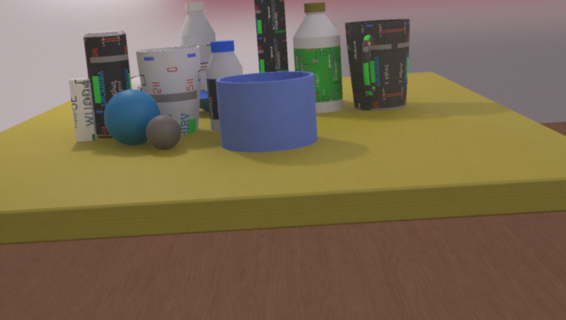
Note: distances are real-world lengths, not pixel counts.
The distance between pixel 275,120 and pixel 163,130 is 13 centimetres.
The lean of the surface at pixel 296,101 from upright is 0°.
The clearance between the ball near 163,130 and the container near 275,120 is 4 centimetres.
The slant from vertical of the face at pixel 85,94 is 1°.
